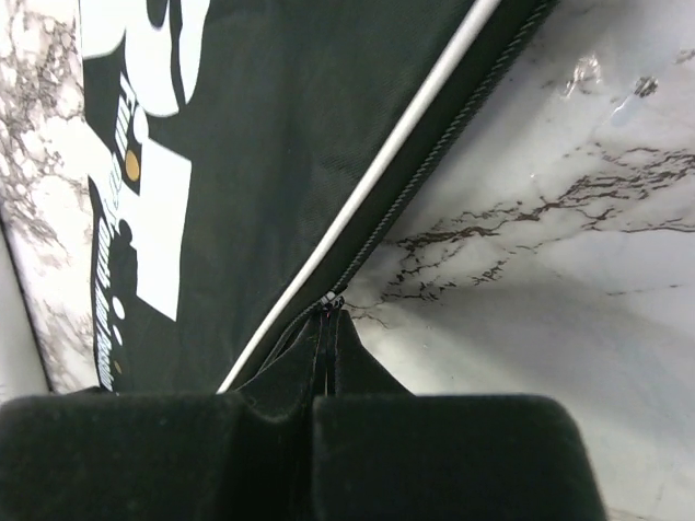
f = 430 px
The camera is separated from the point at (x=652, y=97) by 9.1 cm.
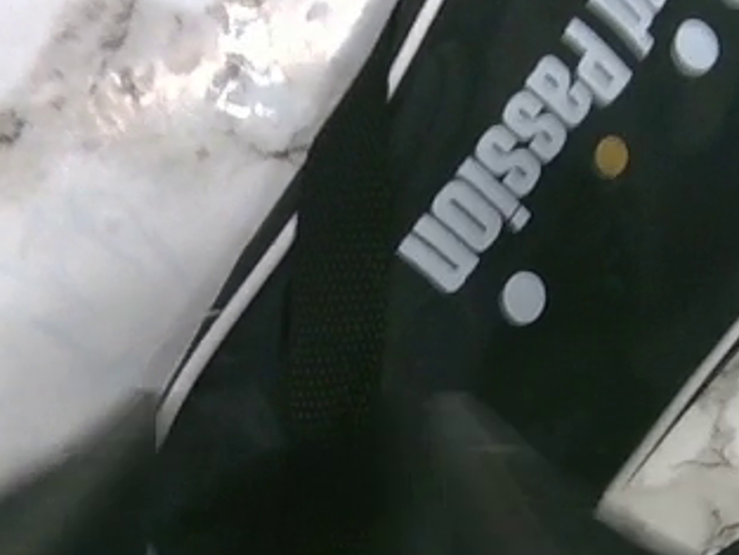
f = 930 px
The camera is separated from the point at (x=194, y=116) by 20.4 cm.
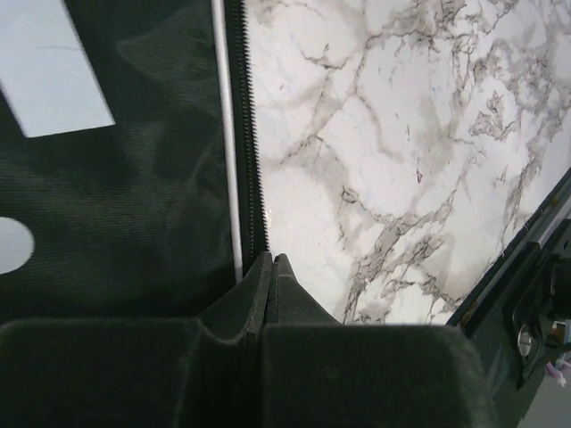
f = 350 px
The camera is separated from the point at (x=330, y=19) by 18.2 cm.
